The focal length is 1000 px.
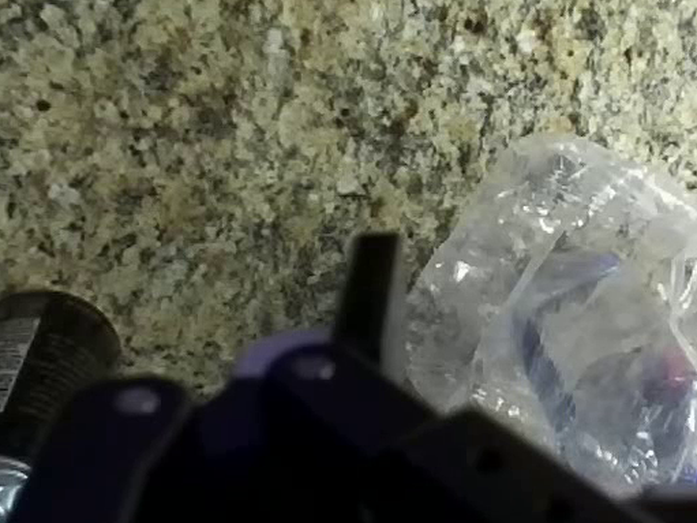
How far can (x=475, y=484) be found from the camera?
0.09 meters

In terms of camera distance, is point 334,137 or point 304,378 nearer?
point 304,378

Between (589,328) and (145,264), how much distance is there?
0.664 feet

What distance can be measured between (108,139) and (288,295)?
10.9 cm

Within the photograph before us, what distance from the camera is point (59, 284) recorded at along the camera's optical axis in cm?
47.4

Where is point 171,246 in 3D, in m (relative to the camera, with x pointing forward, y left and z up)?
(0.472, 0.079, 0.008)

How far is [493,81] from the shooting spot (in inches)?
17.77

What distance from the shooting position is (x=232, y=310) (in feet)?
1.60

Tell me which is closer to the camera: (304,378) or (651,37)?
(304,378)

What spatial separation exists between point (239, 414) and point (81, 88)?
1.134ft

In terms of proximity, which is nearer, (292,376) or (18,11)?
(292,376)

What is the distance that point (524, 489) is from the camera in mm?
88

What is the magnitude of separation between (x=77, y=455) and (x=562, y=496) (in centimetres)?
4.9

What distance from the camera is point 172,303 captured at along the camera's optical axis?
484mm

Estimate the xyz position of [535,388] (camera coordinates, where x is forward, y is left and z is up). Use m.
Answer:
(0.442, -0.083, -0.056)

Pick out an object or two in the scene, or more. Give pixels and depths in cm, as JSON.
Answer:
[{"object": "speckled bench", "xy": [162, 23], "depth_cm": 42.9}]

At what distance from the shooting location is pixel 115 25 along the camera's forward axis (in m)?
0.43

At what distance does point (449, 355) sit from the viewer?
0.51 m
